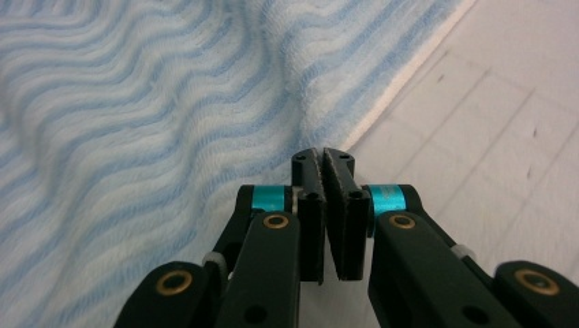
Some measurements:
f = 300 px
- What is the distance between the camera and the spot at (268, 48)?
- 14.7 centimeters
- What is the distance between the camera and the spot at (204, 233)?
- 10.1 centimeters
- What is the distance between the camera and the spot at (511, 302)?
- 5.3 centimeters
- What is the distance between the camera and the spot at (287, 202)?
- 8.4 centimeters
